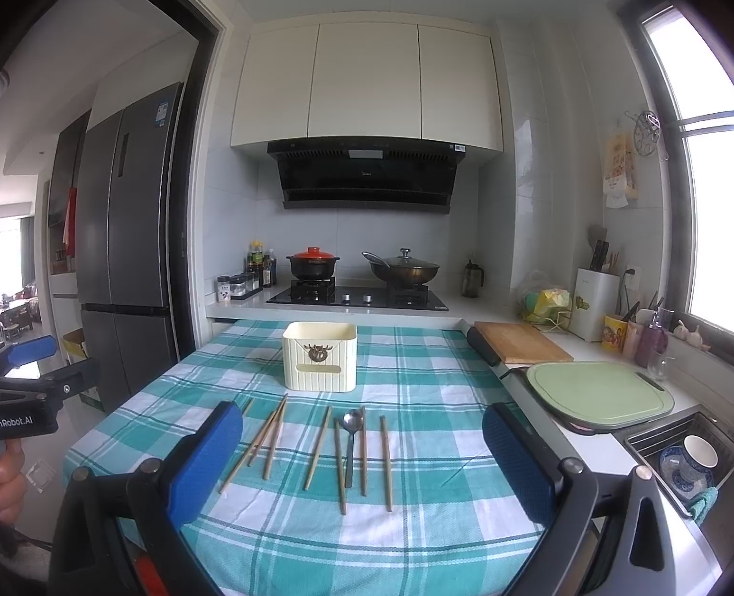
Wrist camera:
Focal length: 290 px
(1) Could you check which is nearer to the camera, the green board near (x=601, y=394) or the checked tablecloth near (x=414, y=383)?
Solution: green board
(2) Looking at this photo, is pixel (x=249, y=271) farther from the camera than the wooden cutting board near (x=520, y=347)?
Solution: Yes.
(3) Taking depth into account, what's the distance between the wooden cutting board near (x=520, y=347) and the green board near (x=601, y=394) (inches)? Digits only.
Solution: 11.1
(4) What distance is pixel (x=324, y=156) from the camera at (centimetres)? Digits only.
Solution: 129.5
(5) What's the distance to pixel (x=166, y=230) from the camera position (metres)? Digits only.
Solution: 0.967
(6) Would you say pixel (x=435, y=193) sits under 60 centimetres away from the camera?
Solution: No.
